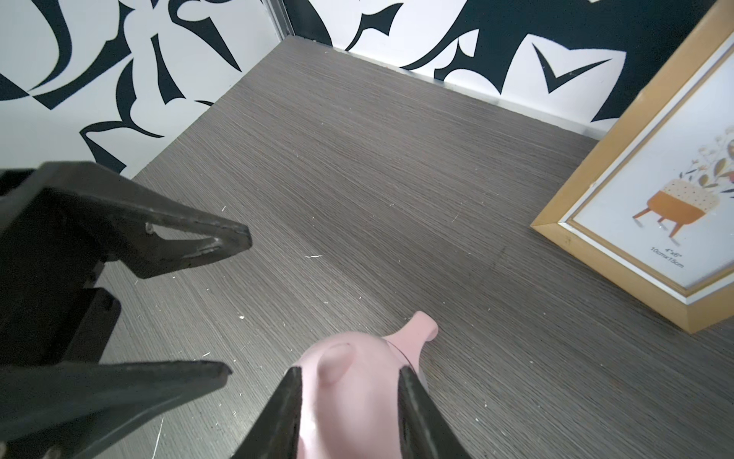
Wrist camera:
<question>Is the point at <246, 217> located more distant from the camera compared to the point at <179, 427>? Write 1 for yes and 0 for no.</question>
<answer>1</answer>
<question>camera-to-point at <507, 41> minus camera-to-point at <287, 384>?</question>
<answer>261 millimetres</answer>
<question>I'd like the distance from the camera to the point at <324, 168>.</question>
<answer>408 millimetres</answer>
